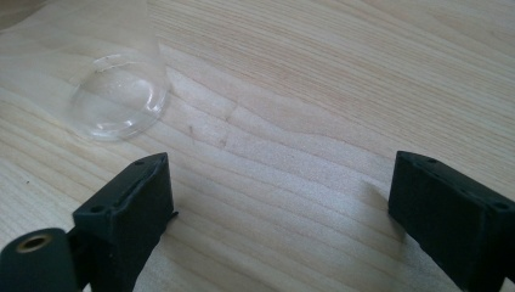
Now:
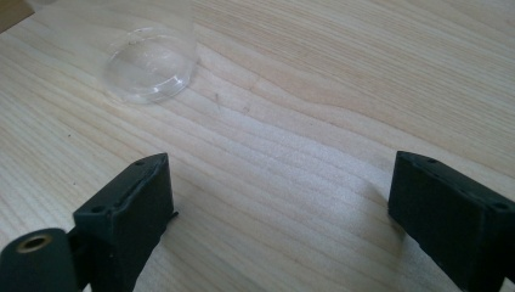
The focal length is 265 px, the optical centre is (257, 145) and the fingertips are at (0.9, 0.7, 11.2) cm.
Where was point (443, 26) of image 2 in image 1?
[427, 40]
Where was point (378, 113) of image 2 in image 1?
[364, 141]
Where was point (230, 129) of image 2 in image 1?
[206, 167]
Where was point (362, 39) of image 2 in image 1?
[344, 57]
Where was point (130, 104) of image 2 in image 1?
[97, 141]
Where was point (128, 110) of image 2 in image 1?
[94, 149]
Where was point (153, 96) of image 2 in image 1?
[122, 132]
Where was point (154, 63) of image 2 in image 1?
[123, 94]
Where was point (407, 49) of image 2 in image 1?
[391, 66]
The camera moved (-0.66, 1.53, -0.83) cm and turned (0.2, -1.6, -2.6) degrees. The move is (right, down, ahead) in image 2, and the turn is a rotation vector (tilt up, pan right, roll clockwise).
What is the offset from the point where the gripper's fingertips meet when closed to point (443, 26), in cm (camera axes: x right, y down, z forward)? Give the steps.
Match in image 1: (427, 40)
Lens distortion: small
Corrected for the turn = (427, 40) rotated by (-0.2, 1.6, 2.6) degrees = (442, 47)
Disparity in y = 47 - 26 = 21 px
Pixels from centre = 47 - 145 = -98 px
Depth = (focal length * move down - pixels from centre * move ahead) / disparity = (265 * 1.53 - (-98) * (-0.83)) / 21 = (405.45 - 81.34) / 21 = 324.11 / 21 = 15.4 cm
Right of the camera: about 11.0 cm
Down from the camera: about -7.0 cm
From the fingertips = (right, down, depth) - fingertips = (11.0, -7.0, 15.4) - (0.9, 0.7, 11.2) = (10.1, -7.7, 4.2) cm
Is that point where the fingertips would close? no
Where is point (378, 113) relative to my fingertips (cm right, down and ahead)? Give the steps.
Match in image 1: (364, 141)
Lens distortion: small
Corrected for the turn = (364, 141) rotated by (-0.2, 1.6, 2.6) degrees = (373, 147)
Disparity in y = 147 - 113 = 34 px
Pixels from centre = 147 - 145 = 2 px
Depth = (focal length * move down - pixels from centre * move ahead) / disparity = (265 * 1.53 - 2 * (-0.83)) / 34 = (405.45 - (-1.66)) / 34 = 407.11 / 34 = 12.0 cm
Right of the camera = (x - centre x) * depth / focal length = (378 - 257) * 12.0 / 265 = 5.5 cm
Down from the camera = (y - centre y) * depth / focal length = (113 - 145) * 12.0 / 265 = -1.4 cm
From the fingertips = (right, down, depth) - fingertips = (5.5, -1.4, 12.0) - (0.9, 0.7, 11.2) = (4.6, -2.1, 0.8) cm
Is that point where the fingertips would close? no
